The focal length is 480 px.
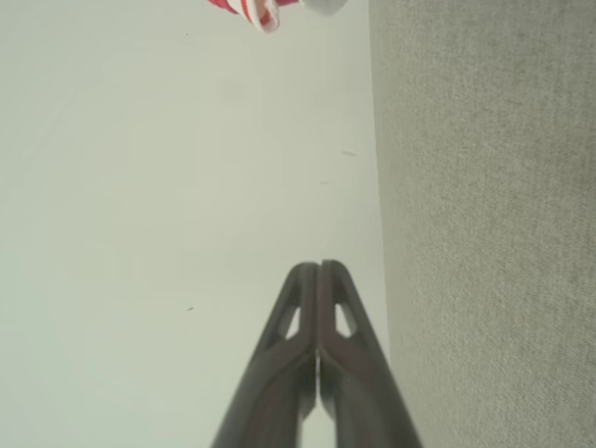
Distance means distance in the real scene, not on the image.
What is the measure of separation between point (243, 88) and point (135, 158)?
0.431 ft

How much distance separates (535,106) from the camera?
17.1cm

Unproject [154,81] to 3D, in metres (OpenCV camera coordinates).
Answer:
(-0.142, -0.141, 0.491)

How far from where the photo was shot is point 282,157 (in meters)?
0.522

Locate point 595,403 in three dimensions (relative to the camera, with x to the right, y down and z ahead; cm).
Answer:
(10.8, 6.5, 16.6)

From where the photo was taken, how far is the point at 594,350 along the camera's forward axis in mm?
162

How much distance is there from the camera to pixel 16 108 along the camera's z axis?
0.479 meters

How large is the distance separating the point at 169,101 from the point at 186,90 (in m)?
0.020

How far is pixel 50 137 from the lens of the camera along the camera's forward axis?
19.30 inches

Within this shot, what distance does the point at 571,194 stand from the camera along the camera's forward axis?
16.1 centimetres

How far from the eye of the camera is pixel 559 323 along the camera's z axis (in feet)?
0.592

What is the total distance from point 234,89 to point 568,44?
0.392m

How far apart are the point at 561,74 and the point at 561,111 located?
1.2cm

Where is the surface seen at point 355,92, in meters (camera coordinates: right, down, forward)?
(0.063, -0.141, 0.514)

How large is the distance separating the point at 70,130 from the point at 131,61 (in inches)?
3.59

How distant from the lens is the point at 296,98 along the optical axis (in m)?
0.510

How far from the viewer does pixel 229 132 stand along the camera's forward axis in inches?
20.19

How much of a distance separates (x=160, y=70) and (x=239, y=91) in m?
0.078
